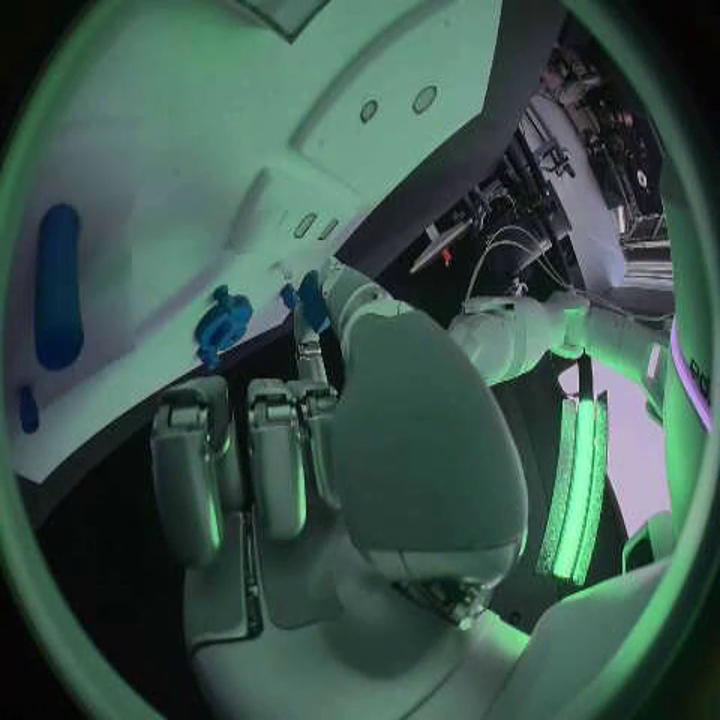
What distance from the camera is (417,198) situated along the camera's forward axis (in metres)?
0.279

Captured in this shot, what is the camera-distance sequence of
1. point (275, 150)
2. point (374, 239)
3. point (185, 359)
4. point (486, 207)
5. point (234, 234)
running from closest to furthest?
point (275, 150) < point (234, 234) < point (185, 359) < point (374, 239) < point (486, 207)

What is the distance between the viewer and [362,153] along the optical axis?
11.7 centimetres

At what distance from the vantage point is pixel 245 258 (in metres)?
0.137

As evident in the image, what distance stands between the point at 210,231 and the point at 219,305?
2.45 inches

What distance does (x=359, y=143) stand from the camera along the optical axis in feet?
0.345

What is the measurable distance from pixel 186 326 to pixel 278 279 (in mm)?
105

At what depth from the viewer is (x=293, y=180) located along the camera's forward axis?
10.5 cm

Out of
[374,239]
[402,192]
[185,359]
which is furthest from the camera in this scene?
[374,239]

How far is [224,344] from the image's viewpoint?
0.578 feet

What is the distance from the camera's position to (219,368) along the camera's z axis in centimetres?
28.9

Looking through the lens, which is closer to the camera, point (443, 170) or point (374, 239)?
point (443, 170)

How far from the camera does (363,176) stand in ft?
0.474

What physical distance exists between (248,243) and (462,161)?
1.118 ft

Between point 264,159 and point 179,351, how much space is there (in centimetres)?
16.2

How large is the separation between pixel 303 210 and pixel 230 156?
2.86 inches

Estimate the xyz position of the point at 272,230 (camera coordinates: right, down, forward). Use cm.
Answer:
(-5.8, -7.4, 12.6)

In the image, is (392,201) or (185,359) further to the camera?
(392,201)

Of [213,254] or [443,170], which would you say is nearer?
[213,254]

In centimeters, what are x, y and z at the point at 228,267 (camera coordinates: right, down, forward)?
(-9.5, -5.6, 13.0)

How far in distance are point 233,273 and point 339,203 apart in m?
0.103

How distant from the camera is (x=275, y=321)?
1.038ft

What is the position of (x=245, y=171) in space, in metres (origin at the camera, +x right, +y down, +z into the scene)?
(-0.056, -0.078, 0.078)
